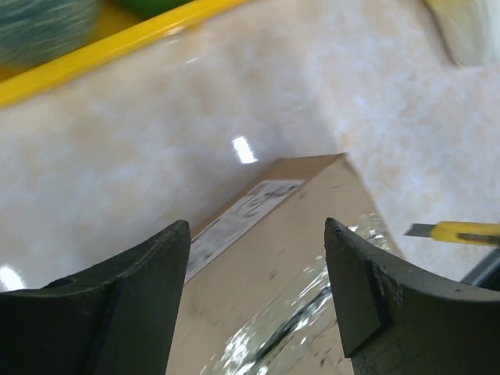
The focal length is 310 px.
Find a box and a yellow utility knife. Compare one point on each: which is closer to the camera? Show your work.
Box: at (237, 283), depth ≈ 21.1 cm
Yellow utility knife: at (471, 233), depth ≈ 23.2 cm
Depths: 21.1 < 23.2
Answer: box
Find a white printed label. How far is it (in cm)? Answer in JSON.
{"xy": [269, 193], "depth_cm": 25.4}
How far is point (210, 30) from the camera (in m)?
0.299
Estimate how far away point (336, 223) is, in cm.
13.6
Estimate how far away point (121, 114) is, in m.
0.273
